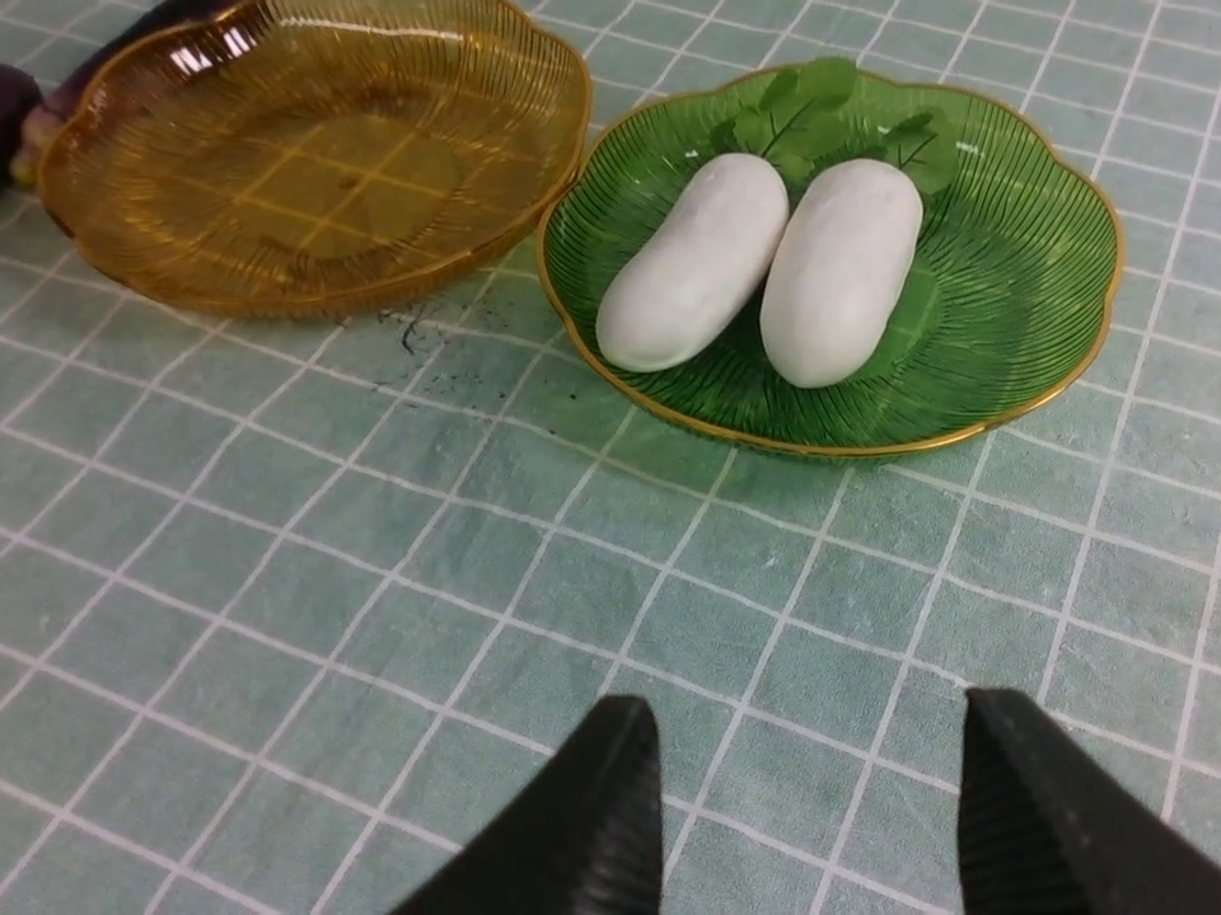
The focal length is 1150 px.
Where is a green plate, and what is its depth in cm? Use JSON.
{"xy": [1001, 319], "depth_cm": 52.6}
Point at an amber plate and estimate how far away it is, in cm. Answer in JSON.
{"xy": [312, 154], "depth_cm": 60.1}
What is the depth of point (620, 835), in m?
0.094
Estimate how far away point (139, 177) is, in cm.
56.1
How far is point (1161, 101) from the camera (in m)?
0.640
